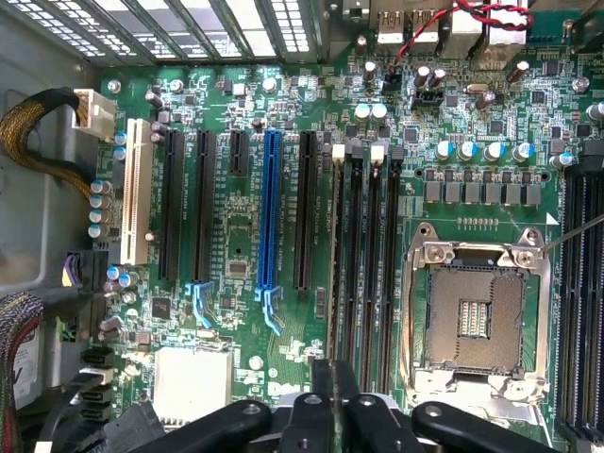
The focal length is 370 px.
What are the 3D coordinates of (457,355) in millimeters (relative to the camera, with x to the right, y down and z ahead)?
(86, 69, 204)

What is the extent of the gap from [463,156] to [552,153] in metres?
0.048

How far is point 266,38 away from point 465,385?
8.47 inches

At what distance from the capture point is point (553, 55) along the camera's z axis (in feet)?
0.660

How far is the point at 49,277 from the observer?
211mm

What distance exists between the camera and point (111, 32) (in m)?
0.195

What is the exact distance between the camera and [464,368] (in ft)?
0.665

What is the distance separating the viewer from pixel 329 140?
0.216m

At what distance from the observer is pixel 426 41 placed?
19.6 cm

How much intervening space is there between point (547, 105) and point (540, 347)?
0.132m

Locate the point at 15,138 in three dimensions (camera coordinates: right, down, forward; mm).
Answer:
(-131, -43, 169)

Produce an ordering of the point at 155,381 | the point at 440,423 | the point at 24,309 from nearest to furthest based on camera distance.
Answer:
the point at 440,423 < the point at 24,309 < the point at 155,381

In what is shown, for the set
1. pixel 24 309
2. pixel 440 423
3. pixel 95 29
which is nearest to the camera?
pixel 440 423

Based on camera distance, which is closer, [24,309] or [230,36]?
[24,309]

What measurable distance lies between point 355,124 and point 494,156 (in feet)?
0.254

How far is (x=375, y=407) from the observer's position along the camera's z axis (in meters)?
0.096

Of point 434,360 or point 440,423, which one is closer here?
point 440,423

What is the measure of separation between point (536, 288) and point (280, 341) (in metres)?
0.145

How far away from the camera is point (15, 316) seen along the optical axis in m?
0.155

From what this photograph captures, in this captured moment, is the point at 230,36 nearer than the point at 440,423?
No

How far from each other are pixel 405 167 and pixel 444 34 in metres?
0.071

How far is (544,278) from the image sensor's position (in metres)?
0.199

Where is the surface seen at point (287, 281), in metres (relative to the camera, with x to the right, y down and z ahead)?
(-0.008, 0.030, 0.219)
